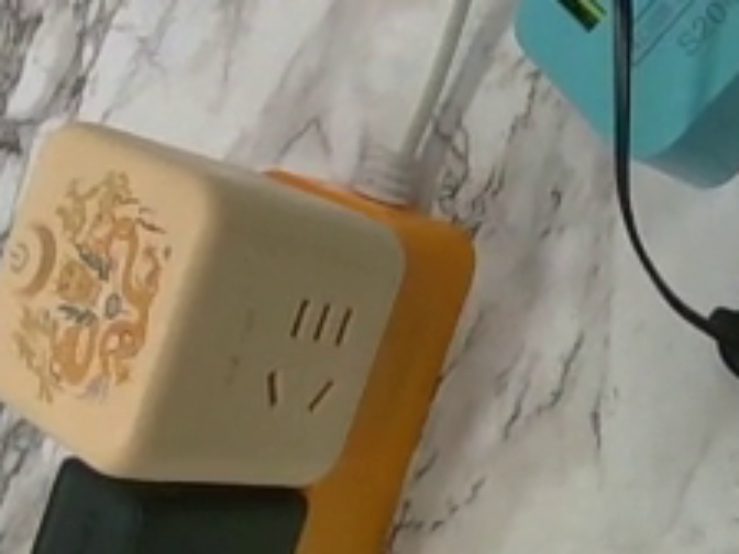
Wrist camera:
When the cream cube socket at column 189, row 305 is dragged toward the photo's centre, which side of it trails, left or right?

left

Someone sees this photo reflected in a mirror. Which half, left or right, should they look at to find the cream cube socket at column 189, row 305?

right

